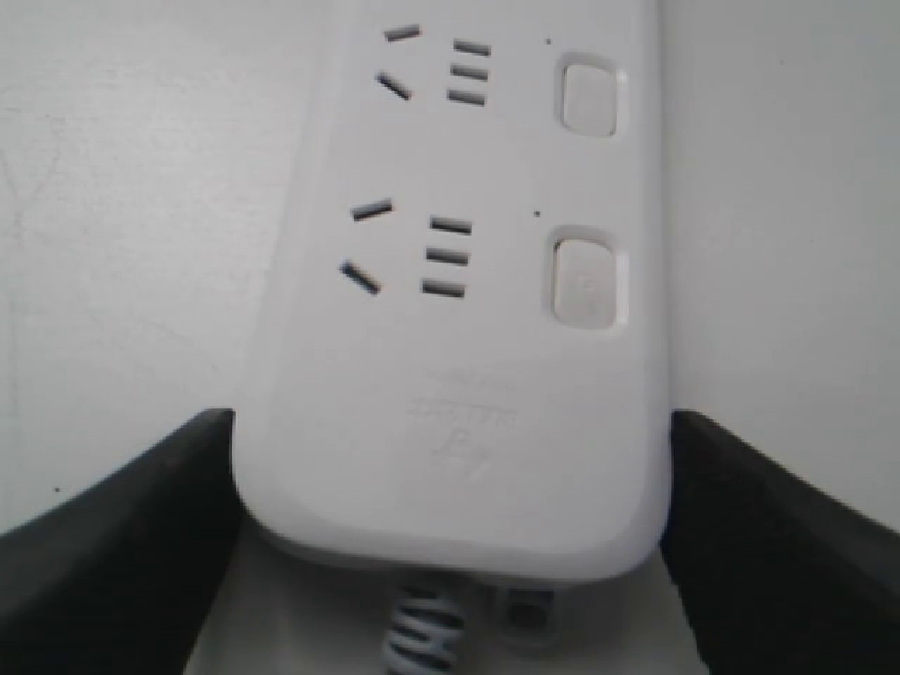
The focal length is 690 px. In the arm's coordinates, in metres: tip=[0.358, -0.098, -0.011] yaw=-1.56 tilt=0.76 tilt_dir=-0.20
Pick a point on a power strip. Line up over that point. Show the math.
Power strip: at (454, 407)
Where the gripper would land: (457, 490)
Offset right in the picture ≈ -0.006 m
Offset up in the picture ≈ 0.008 m
Picture right, in the arm's axes = (cos(yaw), sin(yaw)) = (cos(-1.56), sin(-1.56)) = (0.011, -1.000)
Picture up, in the arm's axes = (-sin(yaw), cos(yaw)) = (1.000, 0.011)
Move = offset right · picture right + offset up · picture up = -0.006 · (0.011, -1.000) + 0.008 · (1.000, 0.011) = (0.008, 0.006) m
Target = tip + move = (0.358, -0.098) + (0.008, 0.006) = (0.366, -0.092) m
Length of the move = √(0.008² + 0.006²) = 0.010 m
Lined up to begin with (within 0.02 m)? 0.010 < 0.02, so yes
